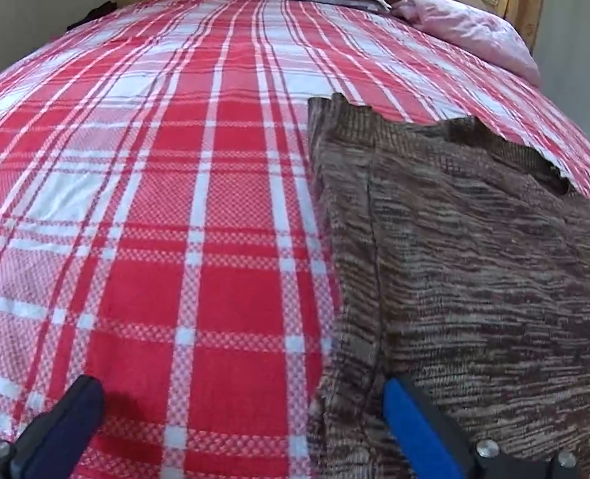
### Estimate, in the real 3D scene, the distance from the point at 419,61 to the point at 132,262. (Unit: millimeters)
Approximately 592 millimeters

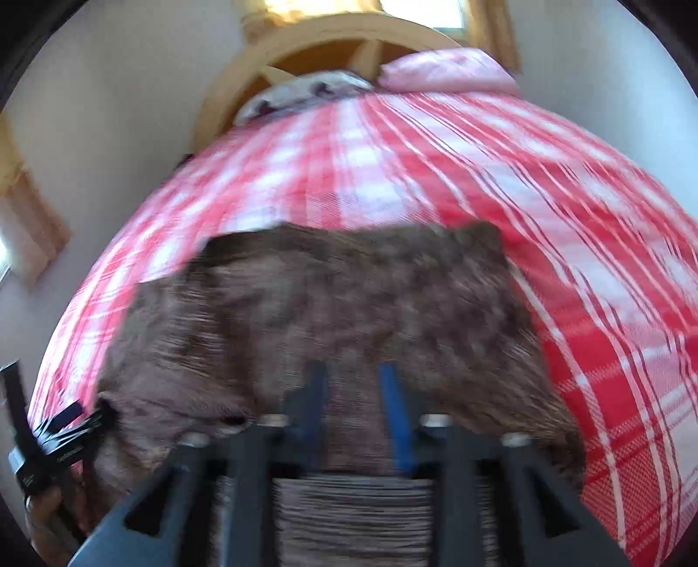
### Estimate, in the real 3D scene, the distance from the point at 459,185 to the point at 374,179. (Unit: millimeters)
Approximately 103 millimeters

